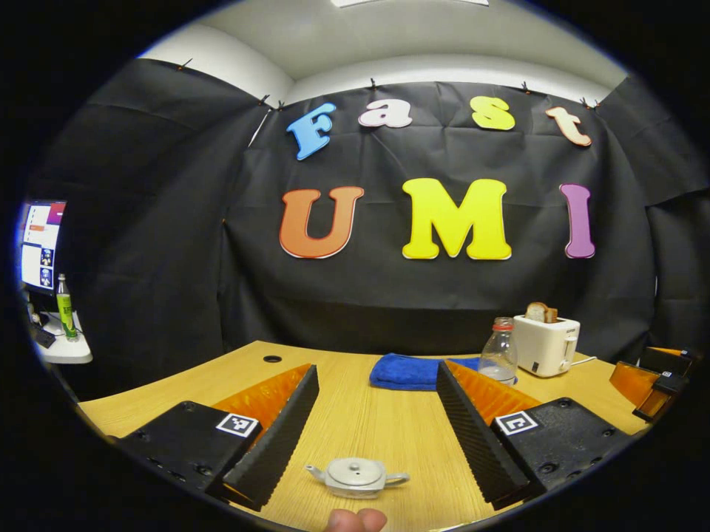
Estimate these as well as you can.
At what distance from the camera does the table at [367, 414] appear?
1) 59.3 cm 2) 35.4 cm
Answer:
2
does pixel [373, 289] sit closer to the lens than pixel [339, 371] does
1) No 2) Yes
Answer:
1
Distance between the table at [367, 414] and the folded blue towel at [408, 369] please
1) 19.5 cm 2) 4.4 cm 3) 7.2 cm 4) 11.9 cm
Answer:
1
Which is closer: pixel [501, 218], the folded blue towel at [408, 369]?
1) pixel [501, 218] 2) the folded blue towel at [408, 369]
Answer:
2
Compared with pixel [376, 395], is pixel [330, 218] farther from the camera?
1) Yes 2) No
Answer:
1
how far between pixel [235, 143] and pixel [339, 371]
1) 13.1 cm 2) 27.1 cm 3) 56.1 cm 4) 115.8 cm
Answer:
4
